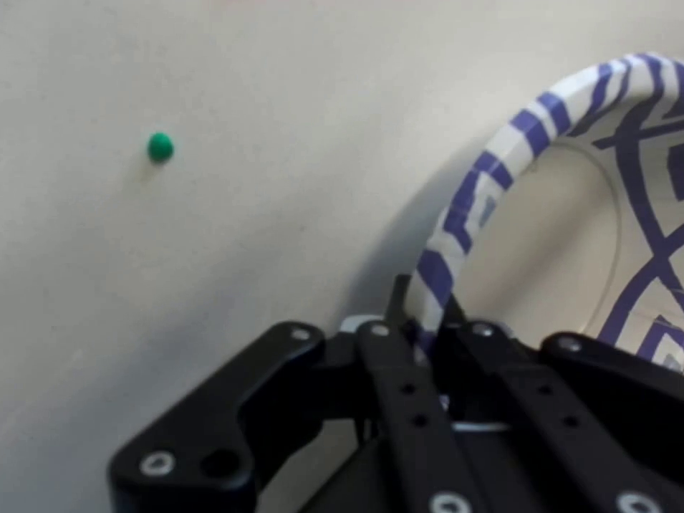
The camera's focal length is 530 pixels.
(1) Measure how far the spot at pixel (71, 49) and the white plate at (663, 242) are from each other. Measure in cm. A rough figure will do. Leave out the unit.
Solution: 20
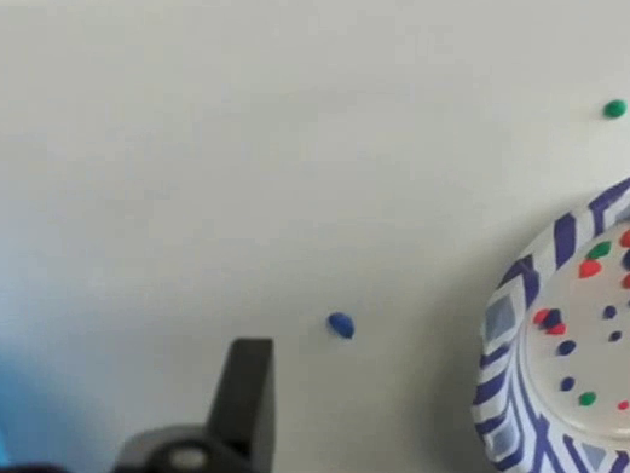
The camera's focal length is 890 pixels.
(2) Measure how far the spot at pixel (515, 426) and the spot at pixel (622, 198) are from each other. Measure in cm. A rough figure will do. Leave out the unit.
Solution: 9
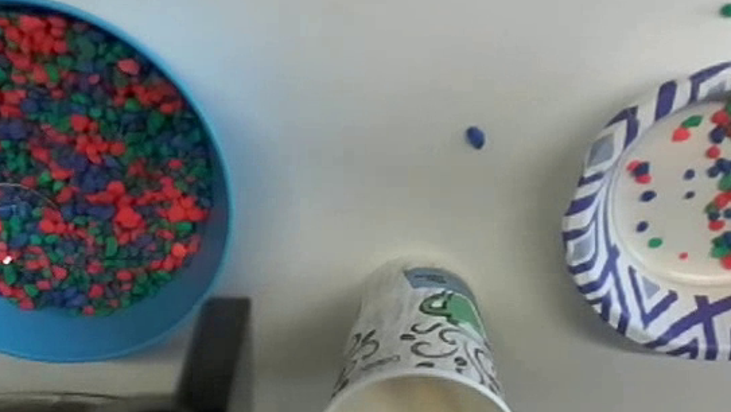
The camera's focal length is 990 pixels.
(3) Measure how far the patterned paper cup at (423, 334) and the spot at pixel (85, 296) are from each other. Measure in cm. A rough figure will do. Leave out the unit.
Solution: 16
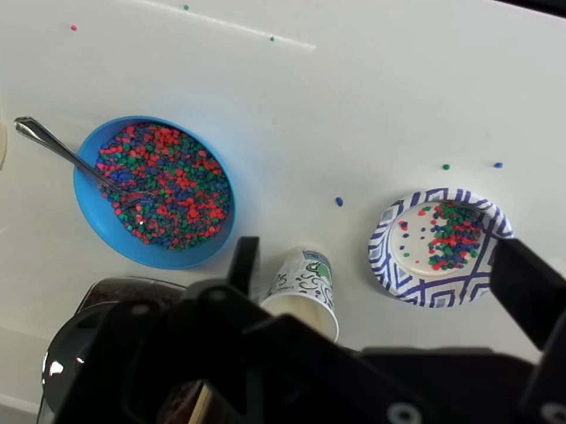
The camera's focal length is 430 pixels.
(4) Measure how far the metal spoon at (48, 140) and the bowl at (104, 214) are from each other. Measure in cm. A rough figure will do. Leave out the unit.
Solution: 10
